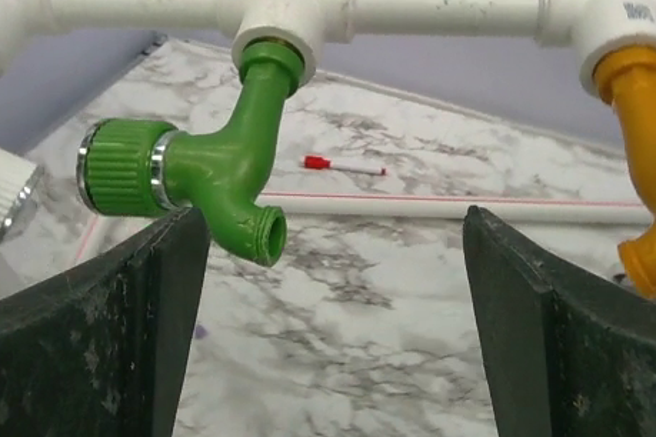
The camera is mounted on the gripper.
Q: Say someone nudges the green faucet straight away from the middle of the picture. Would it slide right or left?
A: left
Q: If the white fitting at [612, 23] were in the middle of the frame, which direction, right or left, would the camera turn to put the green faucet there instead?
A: left
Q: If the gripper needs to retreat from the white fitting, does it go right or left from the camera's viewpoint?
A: left
